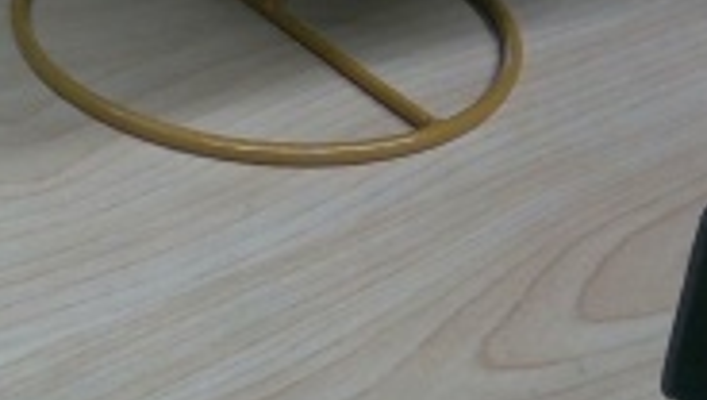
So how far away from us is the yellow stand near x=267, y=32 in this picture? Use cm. 26.4 cm
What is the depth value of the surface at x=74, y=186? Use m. 0.193 m
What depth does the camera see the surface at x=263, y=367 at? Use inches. 6.4 in
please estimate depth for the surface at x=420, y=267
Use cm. 19.4 cm
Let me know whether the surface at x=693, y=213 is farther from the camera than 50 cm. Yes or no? no
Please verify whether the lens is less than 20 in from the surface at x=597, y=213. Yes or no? yes
